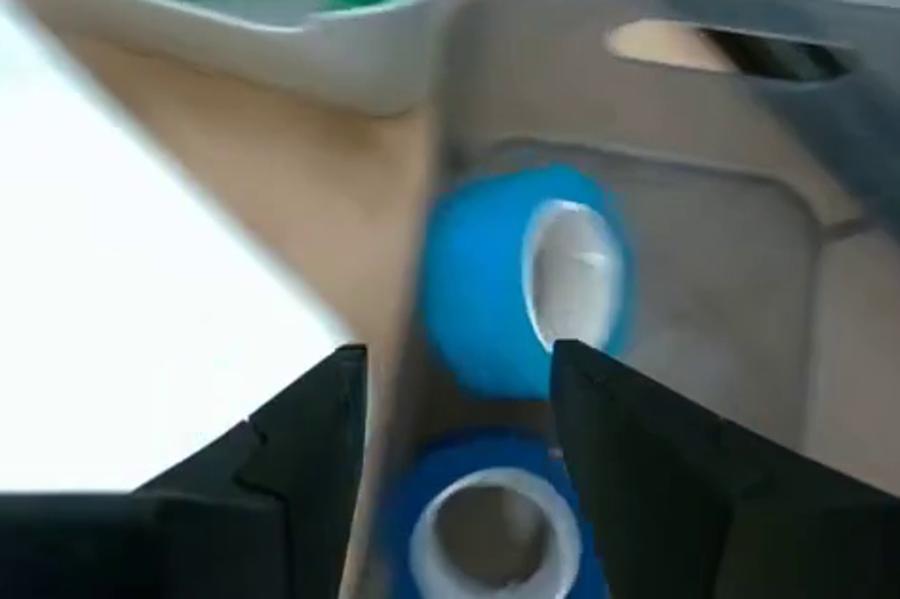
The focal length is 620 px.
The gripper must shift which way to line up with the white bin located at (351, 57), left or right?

Left, judging by the image.

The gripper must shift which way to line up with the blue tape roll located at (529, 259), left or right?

Right, judging by the image.

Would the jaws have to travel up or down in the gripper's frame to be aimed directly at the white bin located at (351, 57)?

Shift up.

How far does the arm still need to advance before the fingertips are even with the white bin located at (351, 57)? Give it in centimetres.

Roughly 7.7 centimetres ahead of the tips.

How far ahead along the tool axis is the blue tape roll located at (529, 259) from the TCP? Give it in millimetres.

62 millimetres along the approach axis.

